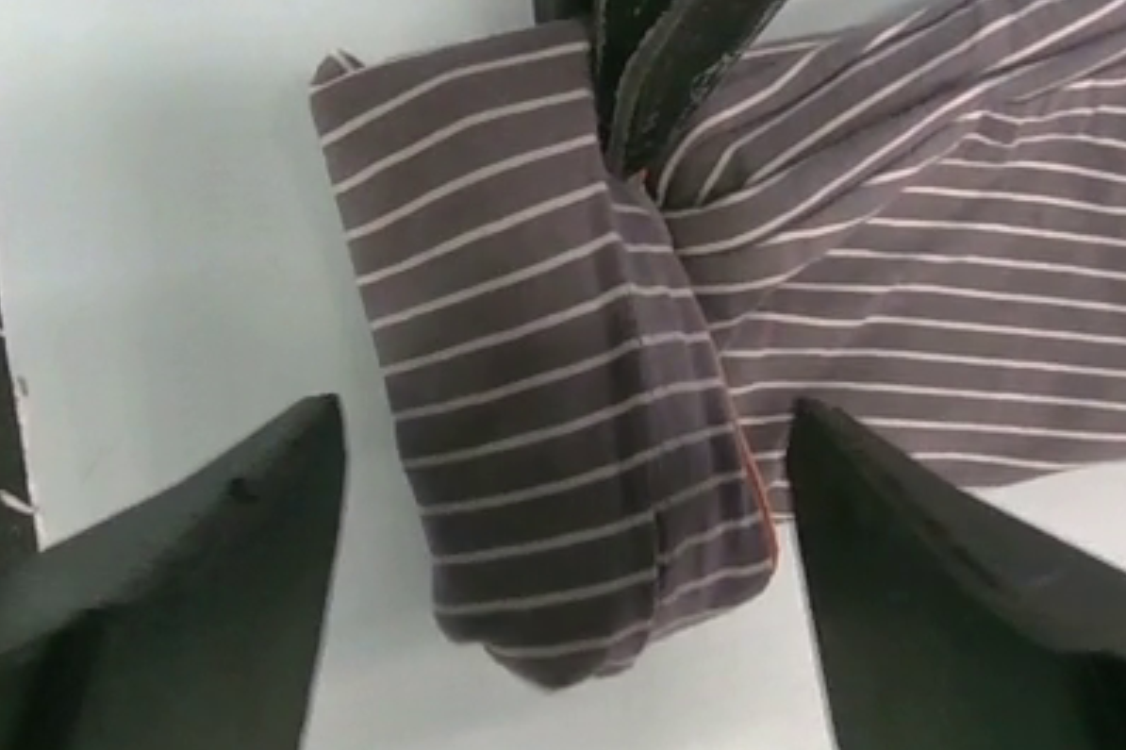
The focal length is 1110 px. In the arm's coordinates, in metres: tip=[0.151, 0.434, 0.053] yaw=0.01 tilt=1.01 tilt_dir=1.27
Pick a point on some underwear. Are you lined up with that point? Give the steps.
Underwear: at (872, 278)
Spot straight below the gripper: (534, 417)
Offset right in the image ≈ 0.080 m
Offset up in the image ≈ 0.022 m
Image right, in the arm's axes = (cos(yaw), sin(yaw)) = (cos(0.01), sin(0.01)) = (1.000, 0.010)
Image up, in the arm's axes = (-sin(yaw), cos(yaw)) = (-0.010, 1.000)
Move = offset right · image right + offset up · image up = 0.080 · (1.000, 0.010) + 0.022 · (-0.010, 1.000) = (0.080, 0.023) m
New position = tip + move = (0.151, 0.434) + (0.080, 0.023) = (0.231, 0.457) m
Distance to move = √(0.080² + 0.023²) = 0.083 m
Lined up (within 0.02 m)? 0.083 ≥ 0.02, so no
